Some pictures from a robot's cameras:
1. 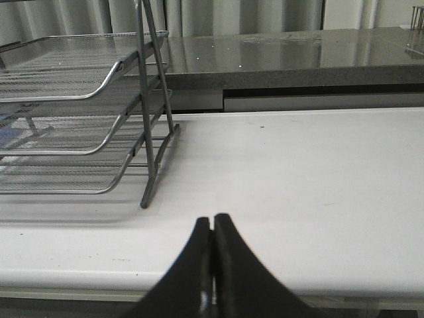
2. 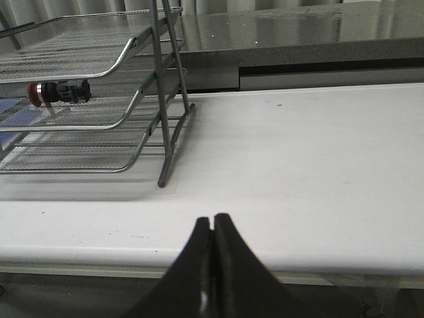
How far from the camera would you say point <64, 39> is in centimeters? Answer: 59.4
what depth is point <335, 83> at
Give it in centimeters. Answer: 71.0
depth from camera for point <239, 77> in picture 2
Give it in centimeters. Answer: 72.8
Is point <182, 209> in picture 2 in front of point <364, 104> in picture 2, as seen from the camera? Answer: yes
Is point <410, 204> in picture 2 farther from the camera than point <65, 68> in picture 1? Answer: no
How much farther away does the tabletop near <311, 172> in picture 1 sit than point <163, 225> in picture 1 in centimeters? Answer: 9.2
